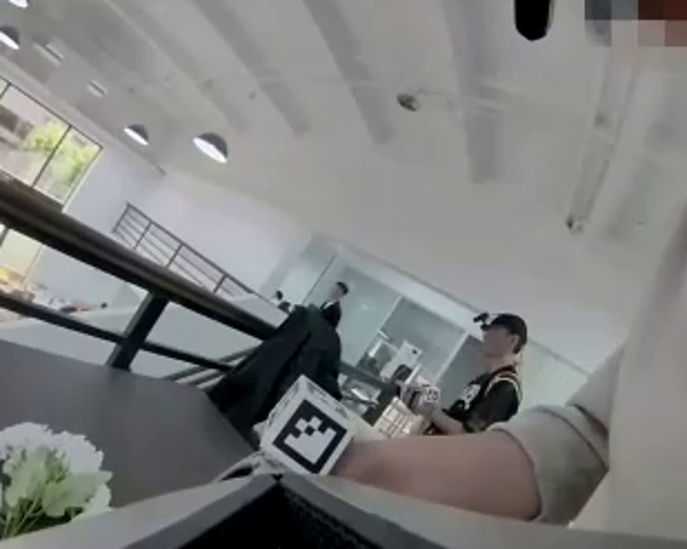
Measured point to point, the surface at (172, 261) and the surface at (25, 52) are 13 feet apart.
The surface at (541, 243) and the surface at (570, 445) sit about 12 feet from each other.
Of the surface at (152, 194) and the surface at (570, 445), the one farther from the camera is the surface at (152, 194).
The estimated depth of the surface at (552, 114) from the camera is 8 feet.
The Euclidean distance from the surface at (552, 114) to the surface at (152, 194) measures 21 feet.
